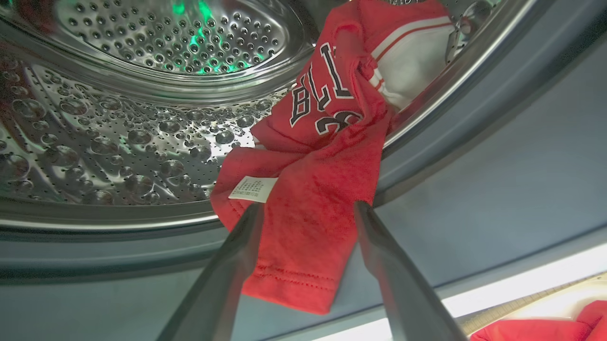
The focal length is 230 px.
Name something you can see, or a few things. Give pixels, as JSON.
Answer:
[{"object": "steel drum", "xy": [119, 119]}, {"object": "red jersey", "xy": [322, 142]}, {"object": "grey gasket", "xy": [474, 189]}]

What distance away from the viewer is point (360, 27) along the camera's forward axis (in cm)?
17.8

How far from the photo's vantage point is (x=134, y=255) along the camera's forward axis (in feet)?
0.40

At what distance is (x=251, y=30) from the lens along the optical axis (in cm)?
29.1

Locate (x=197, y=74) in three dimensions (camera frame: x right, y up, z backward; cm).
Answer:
(-14.7, 14.9, -31.4)

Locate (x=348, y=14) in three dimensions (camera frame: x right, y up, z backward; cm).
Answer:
(3.7, 13.6, -18.3)

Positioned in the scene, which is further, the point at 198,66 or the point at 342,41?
the point at 198,66

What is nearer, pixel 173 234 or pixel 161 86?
pixel 173 234

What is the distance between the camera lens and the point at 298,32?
297 mm

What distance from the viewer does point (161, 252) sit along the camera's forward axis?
0.13 m

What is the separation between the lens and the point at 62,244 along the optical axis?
110 mm

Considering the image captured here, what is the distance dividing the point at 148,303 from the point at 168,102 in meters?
0.28

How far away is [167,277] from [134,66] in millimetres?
300

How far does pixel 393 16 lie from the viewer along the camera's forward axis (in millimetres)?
172

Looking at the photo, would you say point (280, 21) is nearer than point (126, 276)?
No

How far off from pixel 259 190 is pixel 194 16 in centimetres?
25.9

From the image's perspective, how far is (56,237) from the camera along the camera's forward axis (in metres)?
0.11
